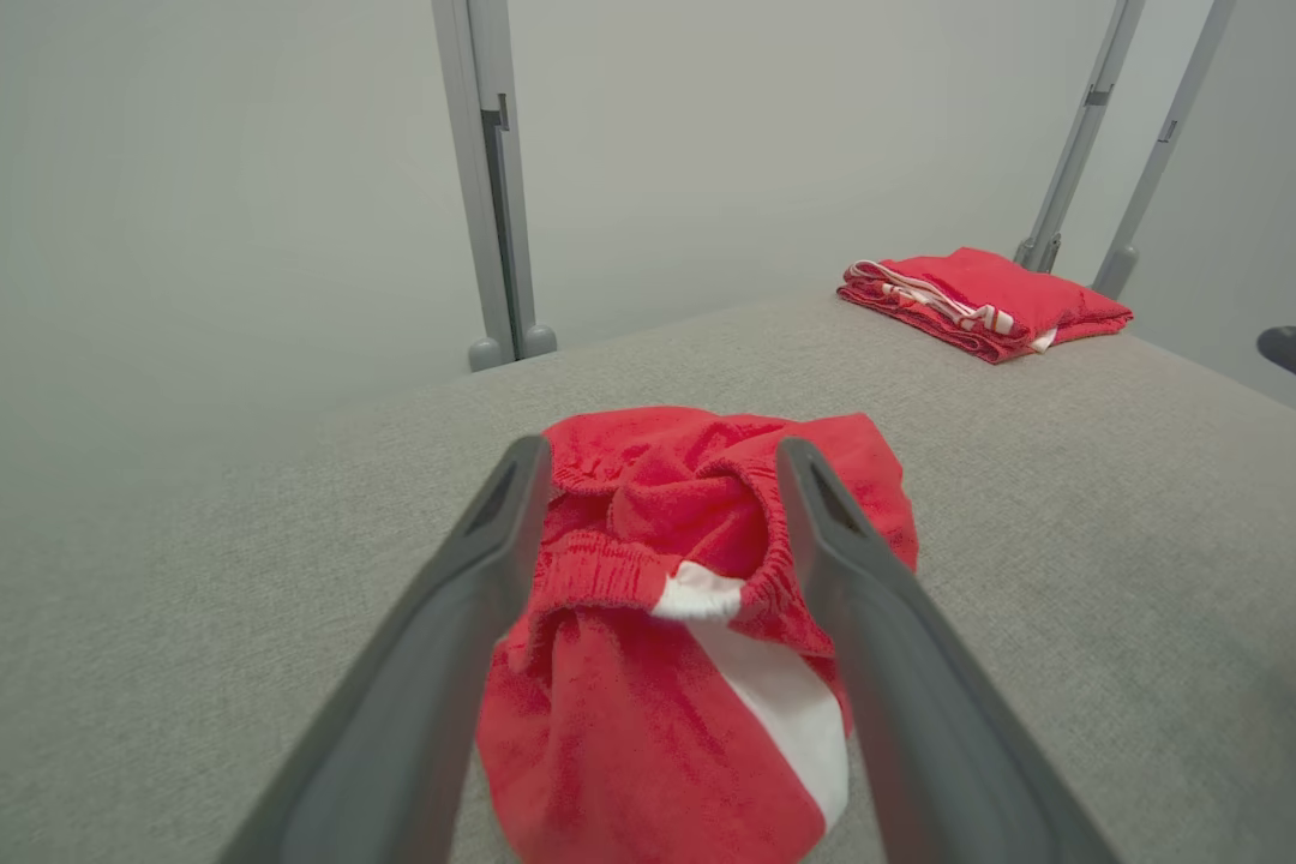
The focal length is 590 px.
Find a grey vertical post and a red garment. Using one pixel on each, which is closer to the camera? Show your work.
Grey vertical post: at (1042, 244), depth: about 111.3 cm
Red garment: at (1003, 310), depth: about 46.1 cm
Comparison: 46.1 < 111.3
Closer to the camera: red garment
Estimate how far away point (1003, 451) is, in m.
0.347
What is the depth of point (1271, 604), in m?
0.272
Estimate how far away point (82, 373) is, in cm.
50.7
